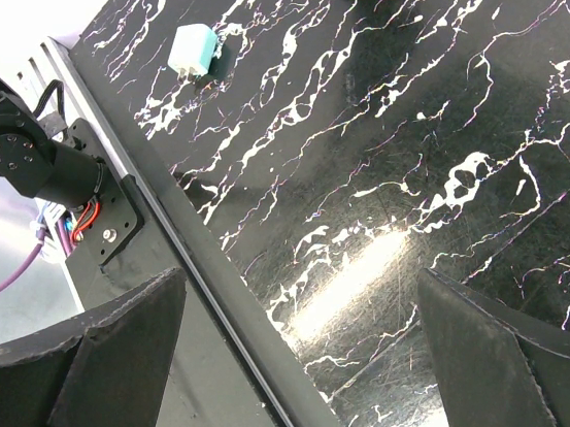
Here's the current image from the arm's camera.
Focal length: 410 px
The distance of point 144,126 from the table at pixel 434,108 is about 315 mm.
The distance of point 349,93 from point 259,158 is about 98 mm.
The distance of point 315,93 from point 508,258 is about 210 mm.
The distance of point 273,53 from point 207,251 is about 202 mm.
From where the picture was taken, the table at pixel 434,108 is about 304 mm away.
